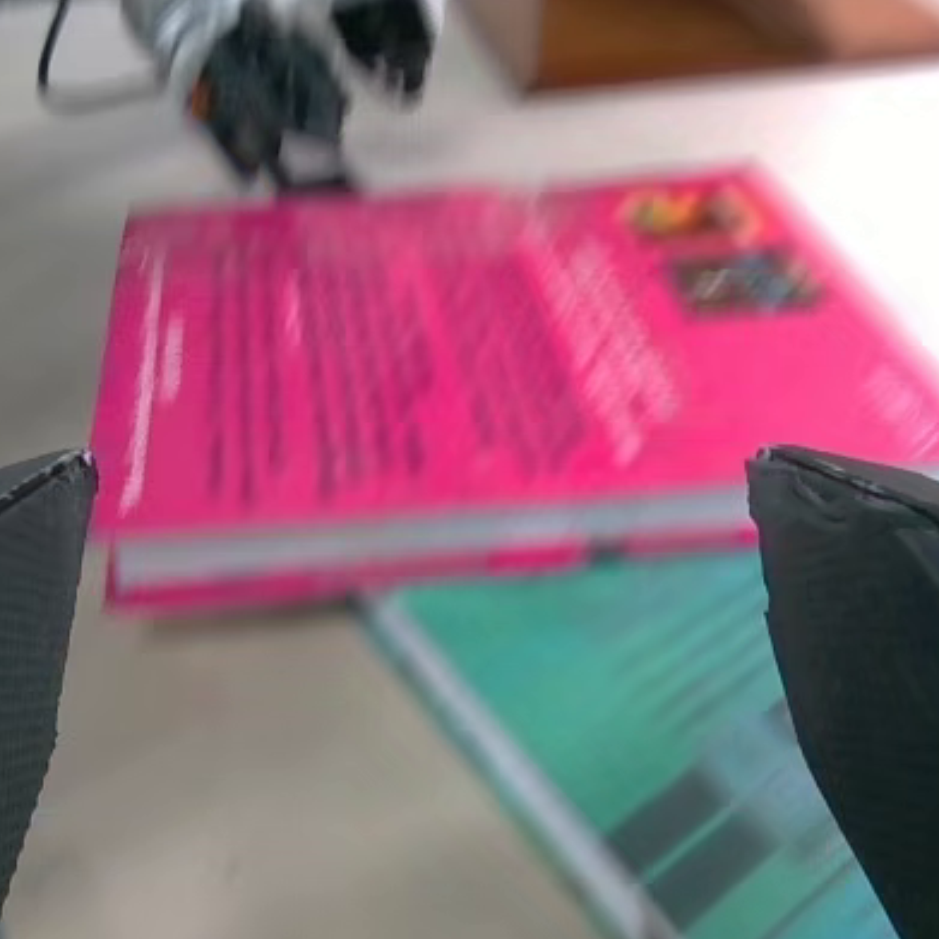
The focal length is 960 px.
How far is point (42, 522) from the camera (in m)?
0.088
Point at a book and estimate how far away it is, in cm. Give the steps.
Position in the image: (498, 383)
Opposite edges: (98, 416), (922, 353)
Span in pixels = √((922 − 98)² + (416 − 353)²) = 826 px
Physical span ≈ 26.3 cm
Distance from the camera = focal length × physical span / span in pixels = 960 × 26.3 / 826 = 30.6 cm
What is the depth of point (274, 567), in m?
0.267
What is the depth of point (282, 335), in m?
0.317
